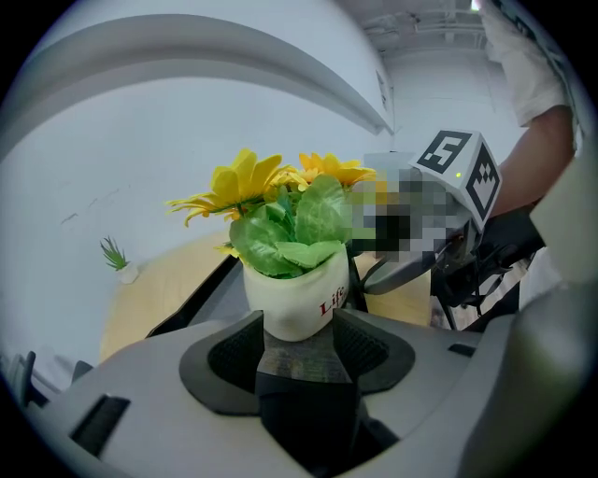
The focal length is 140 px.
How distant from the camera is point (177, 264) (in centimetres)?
30.3

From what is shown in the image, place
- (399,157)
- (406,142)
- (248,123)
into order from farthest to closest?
(406,142)
(399,157)
(248,123)

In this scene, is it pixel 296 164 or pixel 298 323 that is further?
pixel 296 164

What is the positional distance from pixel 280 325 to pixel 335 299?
0.058 metres

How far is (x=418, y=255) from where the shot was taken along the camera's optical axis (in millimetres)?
97

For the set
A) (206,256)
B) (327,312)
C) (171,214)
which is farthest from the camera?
(171,214)

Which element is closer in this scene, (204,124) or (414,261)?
(414,261)

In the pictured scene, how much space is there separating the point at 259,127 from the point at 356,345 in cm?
73.1

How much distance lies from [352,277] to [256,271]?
14.1 centimetres

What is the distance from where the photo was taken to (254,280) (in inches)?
4.26

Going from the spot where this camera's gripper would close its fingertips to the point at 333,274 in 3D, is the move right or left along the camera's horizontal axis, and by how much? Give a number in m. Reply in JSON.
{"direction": "right", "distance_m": 0.022}

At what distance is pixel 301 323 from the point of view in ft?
0.378

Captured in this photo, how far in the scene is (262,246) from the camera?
0.361ft

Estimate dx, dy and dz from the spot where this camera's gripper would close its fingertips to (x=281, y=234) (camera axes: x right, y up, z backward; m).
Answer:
(-0.022, 0.058, -0.001)

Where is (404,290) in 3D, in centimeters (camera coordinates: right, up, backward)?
(15.5, -7.5, -17.5)

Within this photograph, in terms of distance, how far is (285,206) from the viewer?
0.108 m

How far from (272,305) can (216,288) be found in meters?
0.154

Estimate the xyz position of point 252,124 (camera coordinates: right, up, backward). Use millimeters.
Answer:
(-195, 486, -477)

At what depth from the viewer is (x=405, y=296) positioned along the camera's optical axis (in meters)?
0.166

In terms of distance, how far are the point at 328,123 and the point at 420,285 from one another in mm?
1091

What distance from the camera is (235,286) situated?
0.214m

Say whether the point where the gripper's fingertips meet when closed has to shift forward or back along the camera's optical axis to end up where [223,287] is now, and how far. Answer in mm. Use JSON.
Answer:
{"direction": "forward", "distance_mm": 101}

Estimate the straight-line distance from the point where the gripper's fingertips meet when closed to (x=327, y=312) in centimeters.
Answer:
3.0

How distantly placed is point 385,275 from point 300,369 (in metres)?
0.114

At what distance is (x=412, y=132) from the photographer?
63.53 inches

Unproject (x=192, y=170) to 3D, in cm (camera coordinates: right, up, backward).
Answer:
(-36.2, 23.7, -37.9)

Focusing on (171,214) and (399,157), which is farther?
(399,157)
